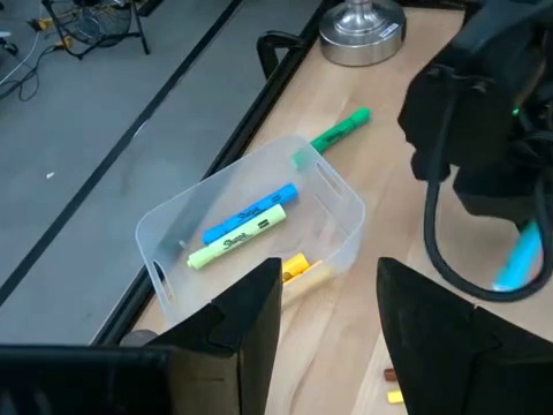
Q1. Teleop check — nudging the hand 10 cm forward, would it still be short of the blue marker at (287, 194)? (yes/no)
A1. yes

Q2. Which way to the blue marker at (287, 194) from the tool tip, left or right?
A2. Left!

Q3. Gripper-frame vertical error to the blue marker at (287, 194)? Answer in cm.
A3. 7.4 cm down.

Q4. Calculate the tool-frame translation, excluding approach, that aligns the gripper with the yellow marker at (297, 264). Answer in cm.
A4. 0.2 cm to the left, then 12.7 cm down.

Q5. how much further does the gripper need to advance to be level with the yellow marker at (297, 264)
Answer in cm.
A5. About 24.5 cm.

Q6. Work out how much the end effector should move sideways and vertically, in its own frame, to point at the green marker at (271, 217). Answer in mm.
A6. 31 mm to the left, then 94 mm down.

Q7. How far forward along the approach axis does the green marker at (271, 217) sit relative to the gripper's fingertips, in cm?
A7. 29.4 cm forward.

